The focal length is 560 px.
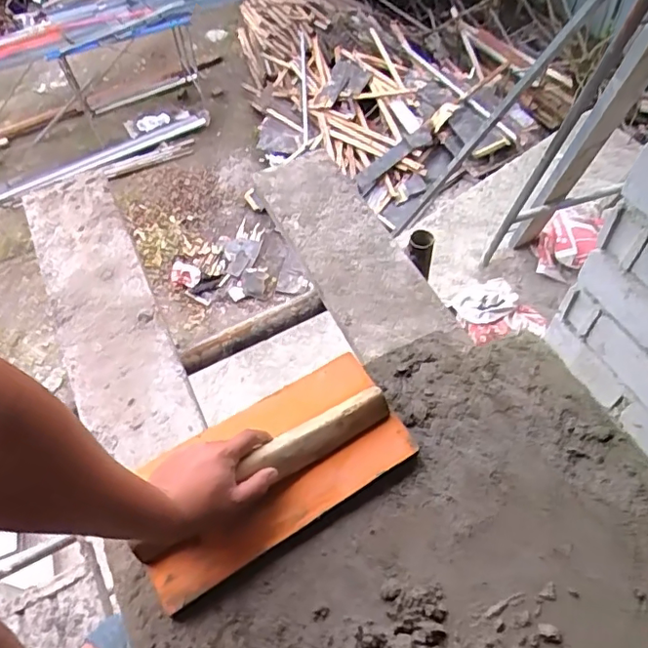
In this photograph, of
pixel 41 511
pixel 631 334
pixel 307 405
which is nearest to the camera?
pixel 41 511

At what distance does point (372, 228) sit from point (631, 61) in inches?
46.41

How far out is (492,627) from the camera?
0.576m

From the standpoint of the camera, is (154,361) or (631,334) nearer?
(154,361)

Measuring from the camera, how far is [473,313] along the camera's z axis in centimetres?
266.7

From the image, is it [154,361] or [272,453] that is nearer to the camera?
[272,453]

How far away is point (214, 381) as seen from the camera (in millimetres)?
2717

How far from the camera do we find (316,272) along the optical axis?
2.882 ft

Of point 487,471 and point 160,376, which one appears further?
point 160,376

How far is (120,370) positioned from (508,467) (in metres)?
0.535

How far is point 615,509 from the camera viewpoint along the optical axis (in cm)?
63.5

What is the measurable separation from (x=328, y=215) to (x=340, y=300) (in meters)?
0.195

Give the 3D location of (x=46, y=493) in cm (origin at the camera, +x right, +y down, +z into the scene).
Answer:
(-19.2, 11.7, 38.5)

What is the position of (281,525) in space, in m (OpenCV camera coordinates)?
(-0.048, 0.226, 0.625)

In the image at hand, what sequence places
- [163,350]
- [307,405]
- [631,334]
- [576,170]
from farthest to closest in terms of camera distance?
1. [576,170]
2. [631,334]
3. [163,350]
4. [307,405]

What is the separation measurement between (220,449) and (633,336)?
1.842m

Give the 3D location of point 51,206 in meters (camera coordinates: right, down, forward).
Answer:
(-0.484, -0.209, 0.989)

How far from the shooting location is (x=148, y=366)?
0.794 metres

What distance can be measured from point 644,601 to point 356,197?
2.279ft

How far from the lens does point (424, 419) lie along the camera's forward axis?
70.3cm

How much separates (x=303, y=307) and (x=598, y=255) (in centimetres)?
142.9

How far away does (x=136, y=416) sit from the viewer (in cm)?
75.4

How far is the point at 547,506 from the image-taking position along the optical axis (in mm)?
637
